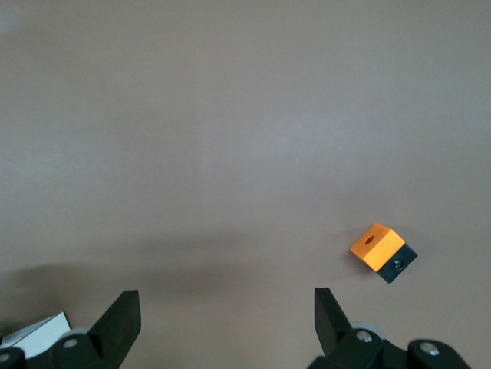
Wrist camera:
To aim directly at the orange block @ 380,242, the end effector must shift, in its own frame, down.
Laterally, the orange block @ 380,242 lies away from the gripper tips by 24.0 cm to the right.
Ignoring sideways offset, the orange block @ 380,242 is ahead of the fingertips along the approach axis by 32.8 cm.
